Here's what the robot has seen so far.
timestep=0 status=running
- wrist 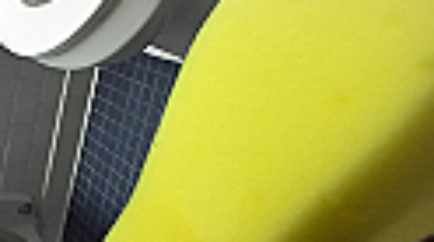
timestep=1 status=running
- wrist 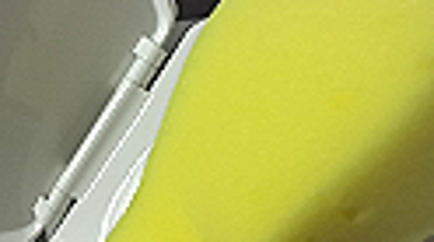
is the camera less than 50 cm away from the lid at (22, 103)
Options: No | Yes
Yes
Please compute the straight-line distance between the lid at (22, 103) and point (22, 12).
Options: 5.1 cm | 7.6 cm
7.6 cm
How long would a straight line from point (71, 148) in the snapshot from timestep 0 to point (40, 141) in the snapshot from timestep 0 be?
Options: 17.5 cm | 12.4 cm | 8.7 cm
12.4 cm
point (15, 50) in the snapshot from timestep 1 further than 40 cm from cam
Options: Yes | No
No
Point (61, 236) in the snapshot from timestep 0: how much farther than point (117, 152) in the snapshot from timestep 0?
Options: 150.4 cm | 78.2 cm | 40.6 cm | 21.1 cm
21.1 cm
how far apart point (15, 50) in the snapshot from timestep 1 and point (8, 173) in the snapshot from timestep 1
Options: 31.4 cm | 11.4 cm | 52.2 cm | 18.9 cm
11.4 cm
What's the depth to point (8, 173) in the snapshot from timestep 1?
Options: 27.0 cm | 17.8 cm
27.0 cm
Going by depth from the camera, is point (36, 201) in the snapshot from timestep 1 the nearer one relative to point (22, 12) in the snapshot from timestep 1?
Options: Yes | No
No
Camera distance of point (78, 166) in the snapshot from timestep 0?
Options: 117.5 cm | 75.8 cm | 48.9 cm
117.5 cm
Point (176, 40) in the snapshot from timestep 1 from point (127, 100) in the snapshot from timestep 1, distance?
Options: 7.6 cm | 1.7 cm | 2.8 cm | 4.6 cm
7.6 cm
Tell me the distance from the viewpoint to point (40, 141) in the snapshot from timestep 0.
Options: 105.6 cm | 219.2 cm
105.6 cm
